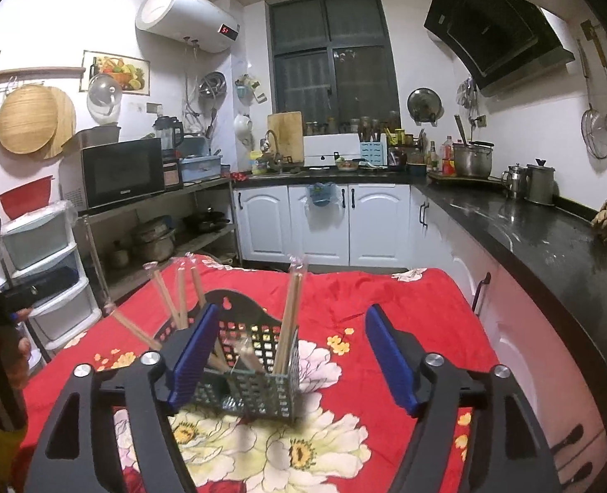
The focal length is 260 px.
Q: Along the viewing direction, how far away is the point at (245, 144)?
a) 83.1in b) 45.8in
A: a
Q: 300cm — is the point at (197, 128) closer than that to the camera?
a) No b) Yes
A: b
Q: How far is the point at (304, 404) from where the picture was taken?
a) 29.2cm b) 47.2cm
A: a
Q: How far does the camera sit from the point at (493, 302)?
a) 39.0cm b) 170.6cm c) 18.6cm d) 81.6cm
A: a
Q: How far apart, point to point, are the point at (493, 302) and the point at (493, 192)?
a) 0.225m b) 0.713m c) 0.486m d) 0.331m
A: b
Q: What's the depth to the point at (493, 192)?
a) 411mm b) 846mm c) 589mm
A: b
